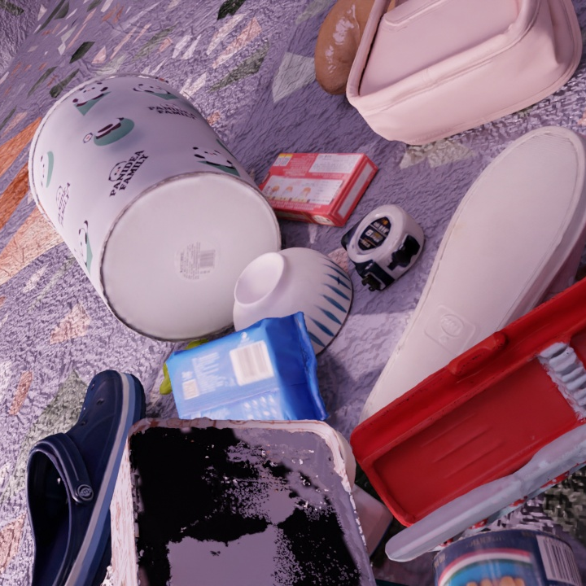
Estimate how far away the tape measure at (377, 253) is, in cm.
65.2
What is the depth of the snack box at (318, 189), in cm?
79.7
